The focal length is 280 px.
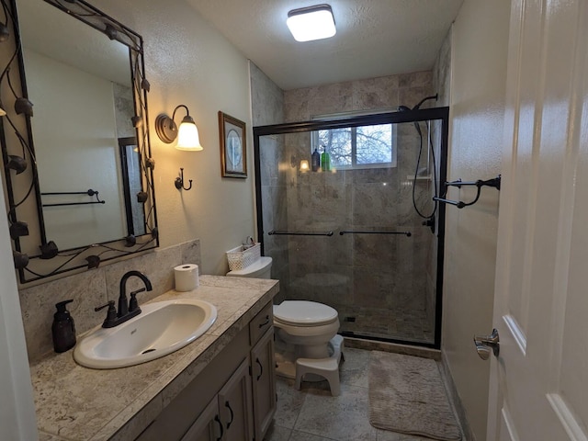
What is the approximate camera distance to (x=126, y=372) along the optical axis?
813 millimetres

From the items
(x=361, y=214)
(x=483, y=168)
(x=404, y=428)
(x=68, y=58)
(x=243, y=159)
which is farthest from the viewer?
(x=361, y=214)

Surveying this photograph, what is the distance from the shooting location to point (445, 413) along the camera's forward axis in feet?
5.58

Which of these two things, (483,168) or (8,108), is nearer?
(8,108)

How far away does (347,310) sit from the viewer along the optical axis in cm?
295

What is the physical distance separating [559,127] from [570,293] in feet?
0.86

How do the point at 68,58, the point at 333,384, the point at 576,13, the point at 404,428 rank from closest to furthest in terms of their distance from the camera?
the point at 576,13
the point at 68,58
the point at 404,428
the point at 333,384

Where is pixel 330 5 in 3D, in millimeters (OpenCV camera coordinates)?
(219, -1302, 1693)

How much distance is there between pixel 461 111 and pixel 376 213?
1.32 m

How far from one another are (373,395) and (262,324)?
3.44 ft

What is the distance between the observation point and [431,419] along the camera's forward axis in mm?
1661

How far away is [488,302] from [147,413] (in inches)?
52.5

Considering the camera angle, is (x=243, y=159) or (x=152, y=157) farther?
(x=243, y=159)

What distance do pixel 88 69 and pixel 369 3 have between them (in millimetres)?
1566

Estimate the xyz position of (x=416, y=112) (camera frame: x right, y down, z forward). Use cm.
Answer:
(93, -81, 212)

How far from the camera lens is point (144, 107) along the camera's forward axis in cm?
134

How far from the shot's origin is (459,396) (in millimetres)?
1651

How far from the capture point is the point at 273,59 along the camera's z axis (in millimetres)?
2381

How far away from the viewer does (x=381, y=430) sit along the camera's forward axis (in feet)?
5.30

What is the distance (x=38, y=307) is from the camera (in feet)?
3.01

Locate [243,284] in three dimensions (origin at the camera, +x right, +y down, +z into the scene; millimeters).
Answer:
(-272, 347, 1523)

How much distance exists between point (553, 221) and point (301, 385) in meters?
1.97

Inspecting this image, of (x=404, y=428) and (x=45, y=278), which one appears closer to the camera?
(x=45, y=278)
